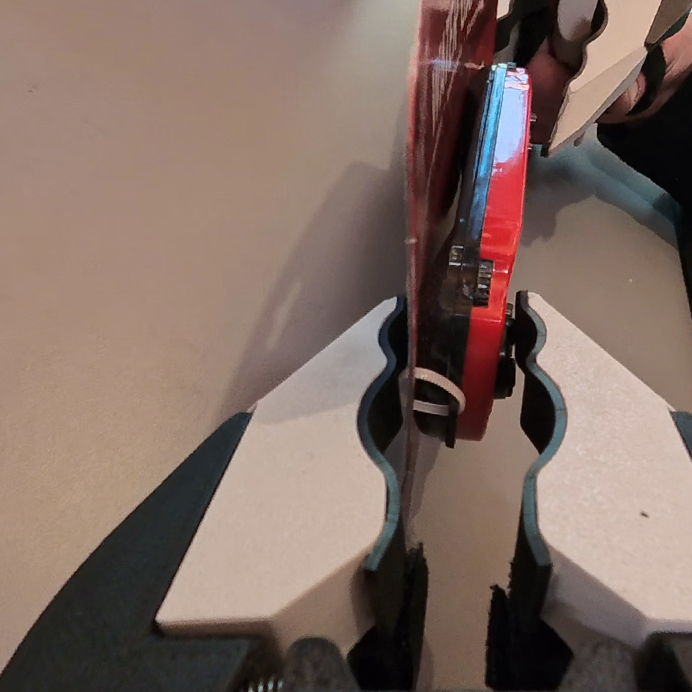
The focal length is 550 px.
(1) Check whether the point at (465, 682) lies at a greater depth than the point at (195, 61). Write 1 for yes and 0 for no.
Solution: 0
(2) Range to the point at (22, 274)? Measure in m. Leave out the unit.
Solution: 0.181
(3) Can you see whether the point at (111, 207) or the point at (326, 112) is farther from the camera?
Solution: point at (326, 112)
